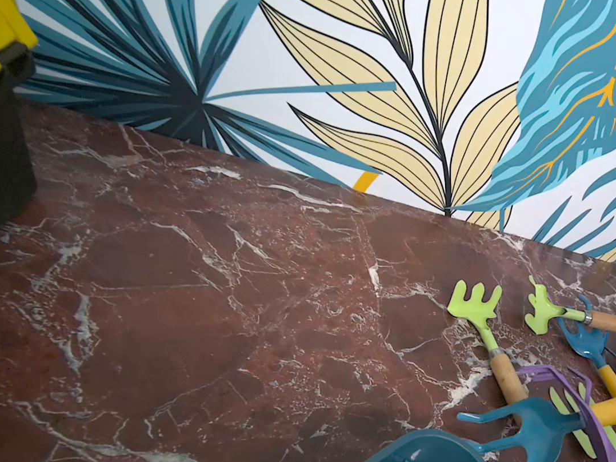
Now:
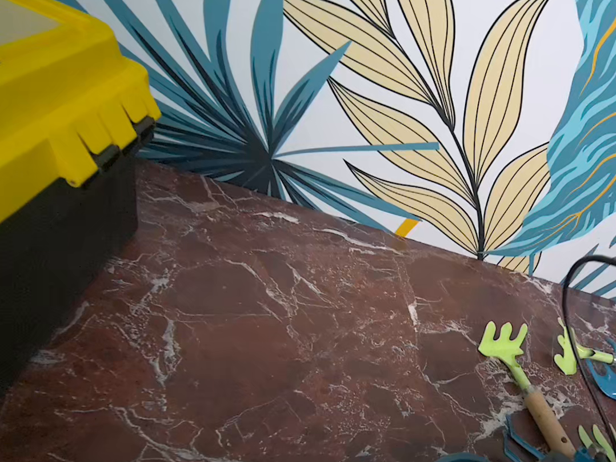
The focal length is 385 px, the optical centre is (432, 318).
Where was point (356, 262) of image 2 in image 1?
[309, 222]
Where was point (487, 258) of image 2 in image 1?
[455, 214]
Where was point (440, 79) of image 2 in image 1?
[393, 6]
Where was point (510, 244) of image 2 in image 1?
[478, 198]
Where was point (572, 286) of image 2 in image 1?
[544, 241]
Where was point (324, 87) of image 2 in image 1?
[256, 13]
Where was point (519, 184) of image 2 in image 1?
[487, 131]
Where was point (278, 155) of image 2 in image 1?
[209, 98]
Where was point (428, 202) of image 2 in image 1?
[387, 152]
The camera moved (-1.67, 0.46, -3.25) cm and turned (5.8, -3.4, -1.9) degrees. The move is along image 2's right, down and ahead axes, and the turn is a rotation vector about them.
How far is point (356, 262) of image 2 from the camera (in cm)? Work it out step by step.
Match in image 1: (309, 222)
Lens distortion: small, but non-square pixels can throw off triangulation
Depth ~ 51.9 cm
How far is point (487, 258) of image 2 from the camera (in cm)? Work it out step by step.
Match in image 1: (455, 214)
Lens distortion: small, but non-square pixels can throw off triangulation
Depth ~ 66.8 cm
